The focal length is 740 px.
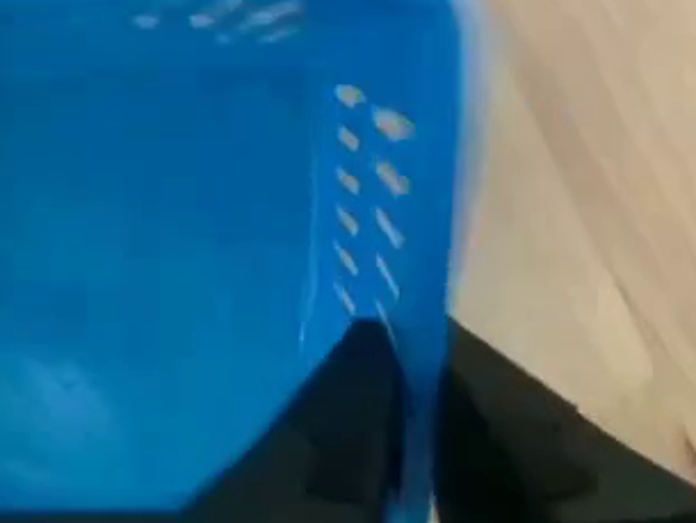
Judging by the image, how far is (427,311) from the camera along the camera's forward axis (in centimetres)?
8.9

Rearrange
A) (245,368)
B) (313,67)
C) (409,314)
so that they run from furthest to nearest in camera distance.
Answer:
(245,368)
(313,67)
(409,314)

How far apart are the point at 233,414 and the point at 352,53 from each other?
0.07m

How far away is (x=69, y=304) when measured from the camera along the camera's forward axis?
0.465 feet

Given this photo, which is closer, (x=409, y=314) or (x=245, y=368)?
(x=409, y=314)

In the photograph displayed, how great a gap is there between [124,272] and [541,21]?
9.0 cm

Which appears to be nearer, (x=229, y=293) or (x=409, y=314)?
(x=409, y=314)

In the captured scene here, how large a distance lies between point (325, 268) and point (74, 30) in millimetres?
61

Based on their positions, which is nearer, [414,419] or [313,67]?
[414,419]

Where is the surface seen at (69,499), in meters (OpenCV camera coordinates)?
(-0.058, 0.049, 0.156)

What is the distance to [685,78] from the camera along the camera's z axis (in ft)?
0.44

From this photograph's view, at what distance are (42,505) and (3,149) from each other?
0.08 m

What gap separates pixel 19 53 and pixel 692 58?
120 millimetres

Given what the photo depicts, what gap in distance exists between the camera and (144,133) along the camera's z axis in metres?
0.13

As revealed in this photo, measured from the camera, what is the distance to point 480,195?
14.0 centimetres

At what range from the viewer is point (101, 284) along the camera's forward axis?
0.14 metres

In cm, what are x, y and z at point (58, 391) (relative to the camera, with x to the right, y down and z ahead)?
(-5.8, 2.6, 14.7)

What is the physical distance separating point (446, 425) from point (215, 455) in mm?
76

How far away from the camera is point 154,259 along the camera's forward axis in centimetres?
13.9

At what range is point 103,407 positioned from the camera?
5.87 inches

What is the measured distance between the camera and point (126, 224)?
5.38 inches

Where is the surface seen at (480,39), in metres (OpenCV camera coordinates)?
(0.023, -0.039, 0.130)

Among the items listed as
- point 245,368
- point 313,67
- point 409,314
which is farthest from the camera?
point 245,368
